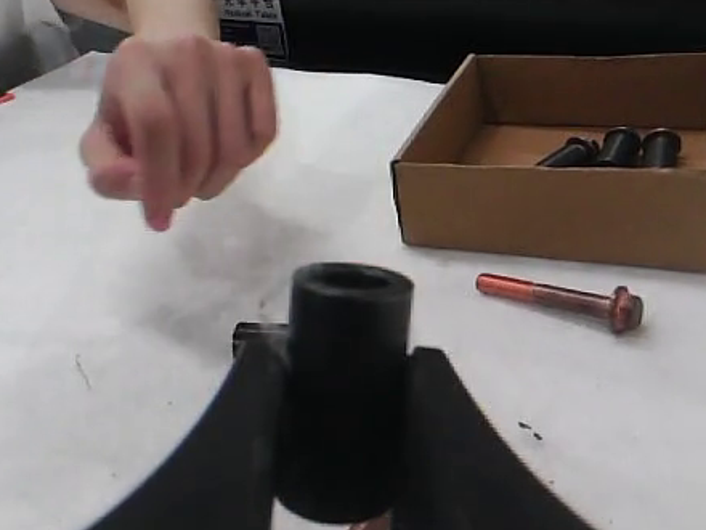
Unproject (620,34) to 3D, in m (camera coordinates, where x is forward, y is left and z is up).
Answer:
(0.540, -0.187, 0.161)

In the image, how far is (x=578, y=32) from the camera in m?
0.556

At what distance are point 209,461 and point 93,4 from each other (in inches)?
22.16

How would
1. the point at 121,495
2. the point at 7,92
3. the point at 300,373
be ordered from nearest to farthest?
the point at 300,373, the point at 121,495, the point at 7,92

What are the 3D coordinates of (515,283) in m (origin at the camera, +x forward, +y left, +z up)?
(0.350, -0.072, -0.008)

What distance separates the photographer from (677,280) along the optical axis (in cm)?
34.7

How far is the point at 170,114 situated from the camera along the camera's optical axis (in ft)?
1.068

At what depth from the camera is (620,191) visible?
339 mm

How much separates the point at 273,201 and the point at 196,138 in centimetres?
13.0

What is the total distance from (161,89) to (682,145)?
0.290 meters

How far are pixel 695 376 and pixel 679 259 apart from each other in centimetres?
6.6

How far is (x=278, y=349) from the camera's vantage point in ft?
0.378

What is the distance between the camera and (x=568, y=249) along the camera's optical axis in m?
0.366

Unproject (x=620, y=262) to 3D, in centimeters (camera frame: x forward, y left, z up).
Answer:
(36.0, -12.2, 0.1)

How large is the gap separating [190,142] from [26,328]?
13.9 cm

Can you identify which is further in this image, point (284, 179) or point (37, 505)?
point (284, 179)

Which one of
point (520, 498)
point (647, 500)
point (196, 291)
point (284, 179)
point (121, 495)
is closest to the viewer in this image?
point (520, 498)

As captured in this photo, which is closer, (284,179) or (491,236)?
(491,236)

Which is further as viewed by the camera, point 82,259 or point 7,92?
point 7,92

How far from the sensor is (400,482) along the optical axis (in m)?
0.111

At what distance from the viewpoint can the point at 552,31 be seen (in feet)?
1.855

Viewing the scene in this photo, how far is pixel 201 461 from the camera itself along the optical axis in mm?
83

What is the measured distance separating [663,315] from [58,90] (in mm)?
562
